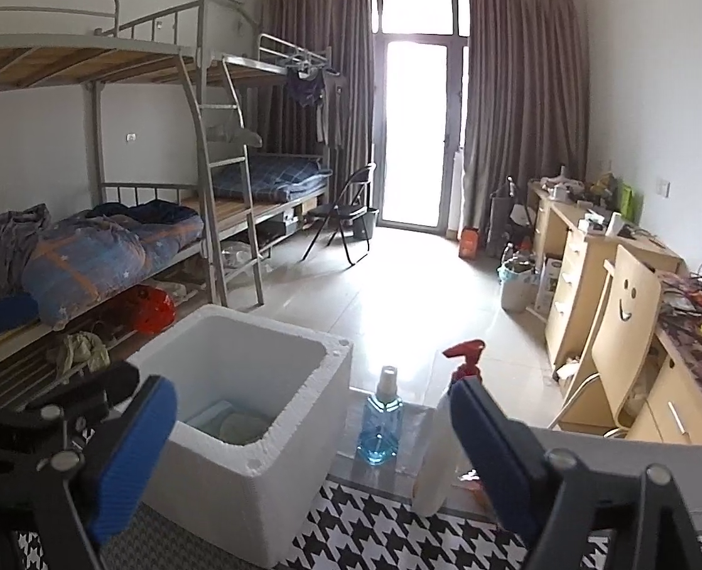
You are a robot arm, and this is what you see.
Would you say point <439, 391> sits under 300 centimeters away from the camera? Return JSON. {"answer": true}
